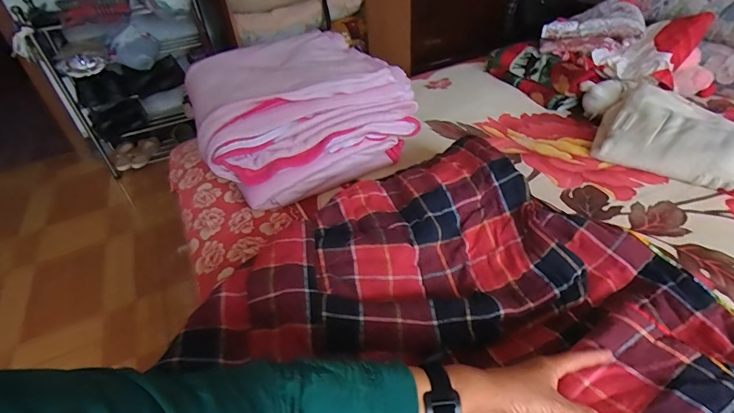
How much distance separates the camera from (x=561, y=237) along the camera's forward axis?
2.106ft

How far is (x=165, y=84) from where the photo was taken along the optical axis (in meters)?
1.602

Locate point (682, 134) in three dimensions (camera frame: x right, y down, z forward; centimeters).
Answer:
(67.3, -15.3, 82.6)

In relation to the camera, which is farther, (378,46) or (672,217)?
(378,46)

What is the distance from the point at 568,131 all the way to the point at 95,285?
1787 mm

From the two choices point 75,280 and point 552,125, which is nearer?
point 552,125

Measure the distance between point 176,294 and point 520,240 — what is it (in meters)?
1.010

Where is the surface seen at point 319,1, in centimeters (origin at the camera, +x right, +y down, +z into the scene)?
(-19.1, -82.7, 156.0)

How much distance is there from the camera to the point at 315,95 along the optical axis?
75.1 centimetres

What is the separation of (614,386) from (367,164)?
0.605 m

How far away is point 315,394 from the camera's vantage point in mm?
325

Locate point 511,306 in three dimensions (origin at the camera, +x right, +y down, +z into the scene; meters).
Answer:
(0.200, 0.139, 0.536)

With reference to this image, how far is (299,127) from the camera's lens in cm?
76.7

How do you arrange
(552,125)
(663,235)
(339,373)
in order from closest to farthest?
(339,373) < (663,235) < (552,125)

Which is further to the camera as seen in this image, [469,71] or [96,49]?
[96,49]

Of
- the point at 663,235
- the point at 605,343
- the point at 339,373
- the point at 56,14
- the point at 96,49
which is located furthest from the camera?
the point at 96,49

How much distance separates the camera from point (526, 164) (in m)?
0.882

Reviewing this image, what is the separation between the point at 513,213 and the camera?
0.627 meters

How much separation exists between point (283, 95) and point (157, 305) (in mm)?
805

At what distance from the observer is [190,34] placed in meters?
1.675

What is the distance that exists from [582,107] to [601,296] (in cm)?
70.0

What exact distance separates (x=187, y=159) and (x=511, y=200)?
81.8cm

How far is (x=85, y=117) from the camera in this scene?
5.174ft
